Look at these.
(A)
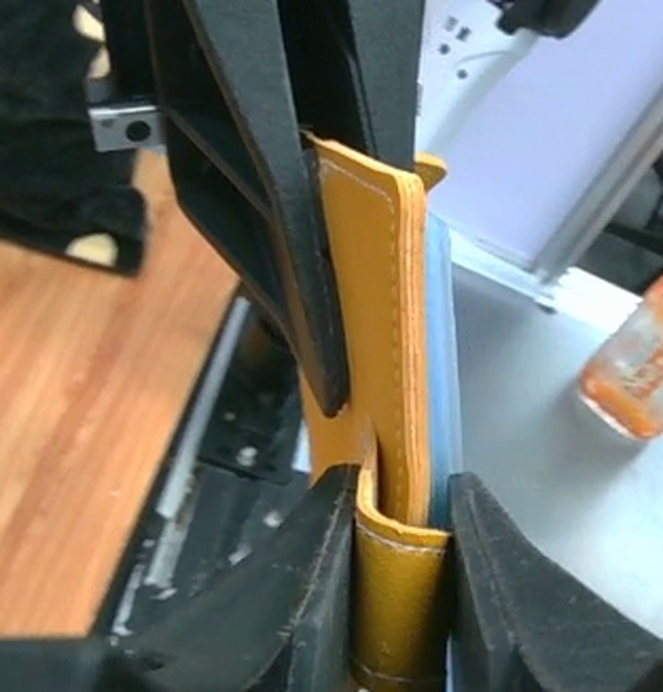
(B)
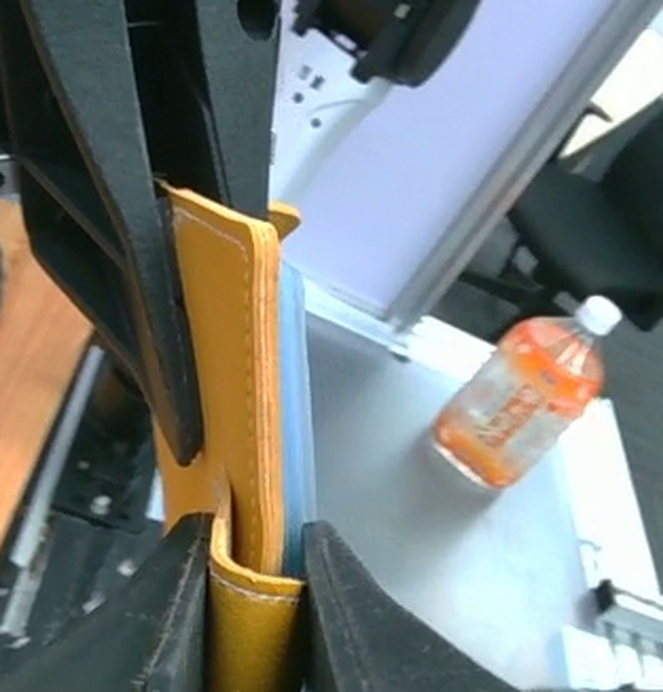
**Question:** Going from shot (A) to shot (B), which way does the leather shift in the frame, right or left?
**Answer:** left

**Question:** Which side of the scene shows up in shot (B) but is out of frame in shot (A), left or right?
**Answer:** right

